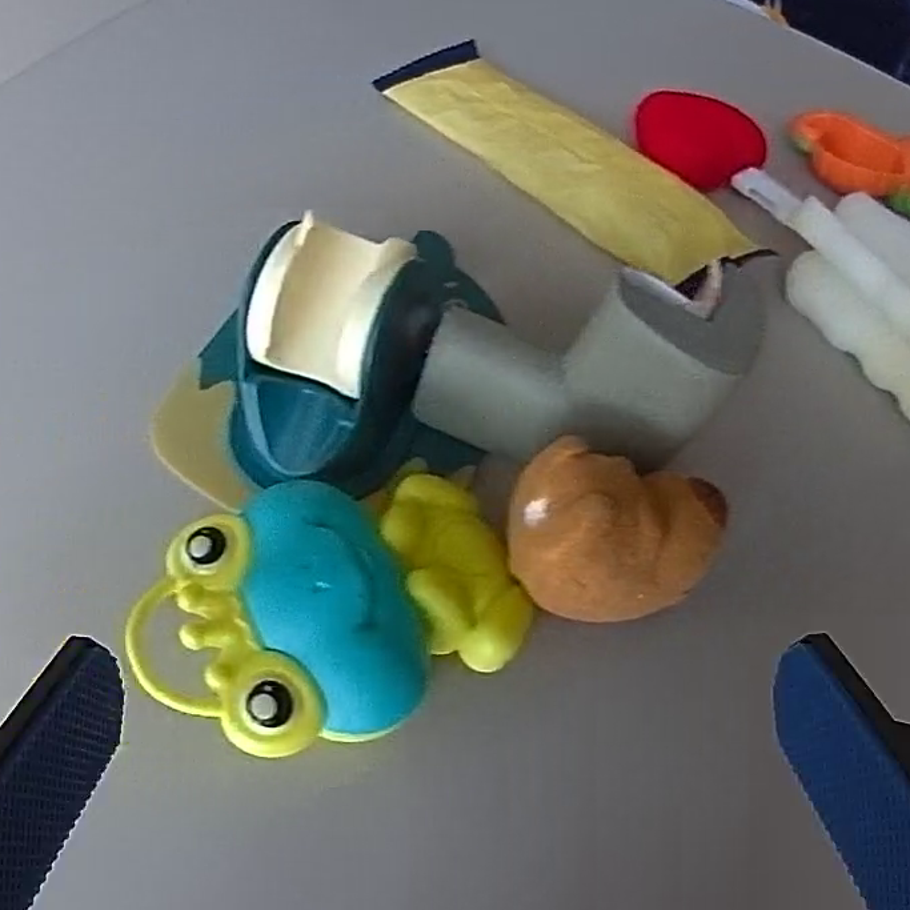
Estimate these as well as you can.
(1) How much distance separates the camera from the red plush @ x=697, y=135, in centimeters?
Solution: 25.5
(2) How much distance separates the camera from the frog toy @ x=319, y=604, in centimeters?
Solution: 14.5
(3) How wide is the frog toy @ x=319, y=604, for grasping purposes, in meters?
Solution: 0.053
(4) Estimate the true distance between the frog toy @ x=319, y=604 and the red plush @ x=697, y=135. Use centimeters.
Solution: 20.2
